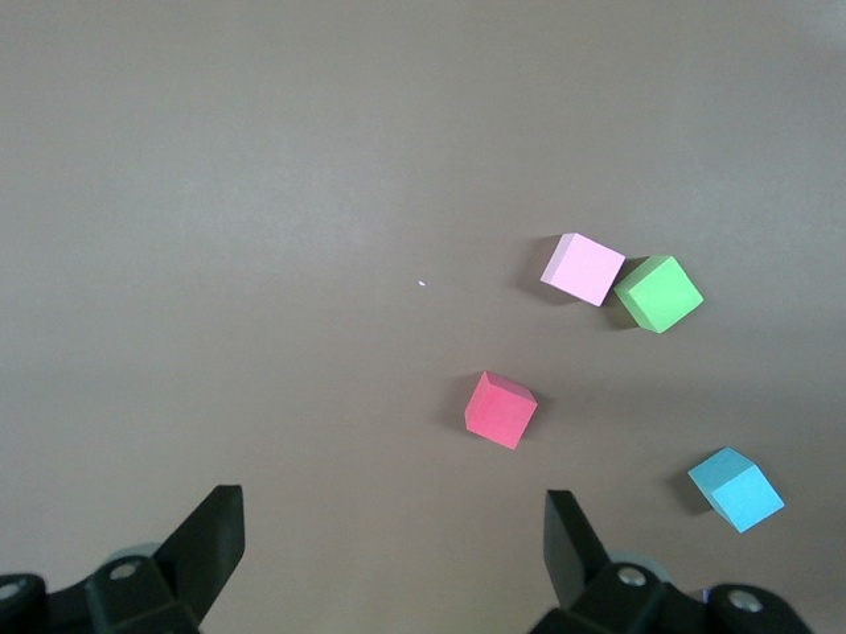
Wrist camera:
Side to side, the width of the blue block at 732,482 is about 7 centimetres.
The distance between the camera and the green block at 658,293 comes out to 55 centimetres.
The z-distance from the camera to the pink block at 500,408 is 57 centimetres.
